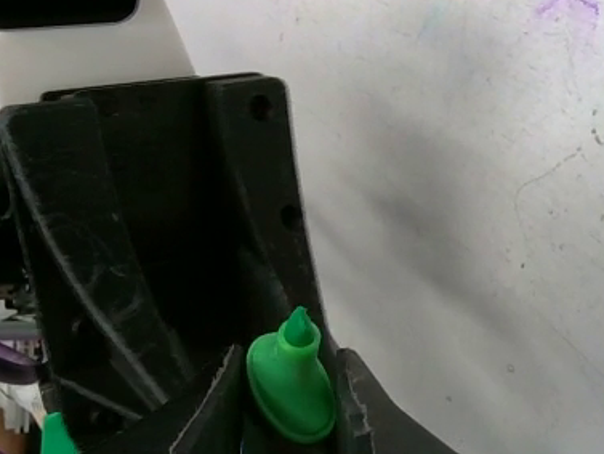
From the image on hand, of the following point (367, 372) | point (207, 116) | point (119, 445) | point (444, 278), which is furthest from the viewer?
point (444, 278)

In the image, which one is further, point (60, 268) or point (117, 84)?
point (117, 84)

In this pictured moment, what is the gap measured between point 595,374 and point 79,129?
6.73 inches

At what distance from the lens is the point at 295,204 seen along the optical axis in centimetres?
18.1

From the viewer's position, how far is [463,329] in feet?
0.83

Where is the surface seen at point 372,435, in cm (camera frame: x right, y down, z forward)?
(1.0, 3.1, 9.0)

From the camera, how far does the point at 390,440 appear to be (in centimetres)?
8.8

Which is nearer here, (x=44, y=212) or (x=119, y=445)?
(x=119, y=445)

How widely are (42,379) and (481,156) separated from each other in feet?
0.59

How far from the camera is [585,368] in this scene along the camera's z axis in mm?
201

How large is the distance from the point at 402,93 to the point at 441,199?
57 mm

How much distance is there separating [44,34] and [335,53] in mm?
196

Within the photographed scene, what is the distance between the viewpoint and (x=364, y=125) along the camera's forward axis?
0.32 metres

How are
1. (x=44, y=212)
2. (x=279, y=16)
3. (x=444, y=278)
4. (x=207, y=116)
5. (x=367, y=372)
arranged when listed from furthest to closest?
(x=279, y=16), (x=444, y=278), (x=207, y=116), (x=44, y=212), (x=367, y=372)

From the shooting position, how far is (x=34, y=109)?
0.16m

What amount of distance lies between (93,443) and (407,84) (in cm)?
20.2

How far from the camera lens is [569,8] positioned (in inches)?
8.51

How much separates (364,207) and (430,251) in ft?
0.18

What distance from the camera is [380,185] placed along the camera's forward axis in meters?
0.31

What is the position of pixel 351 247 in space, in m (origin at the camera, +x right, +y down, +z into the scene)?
(0.026, 0.011, 0.328)

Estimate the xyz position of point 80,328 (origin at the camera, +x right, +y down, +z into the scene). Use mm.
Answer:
(-61, 28, 174)

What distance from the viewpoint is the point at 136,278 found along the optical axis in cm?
15.8

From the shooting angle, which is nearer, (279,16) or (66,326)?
(66,326)
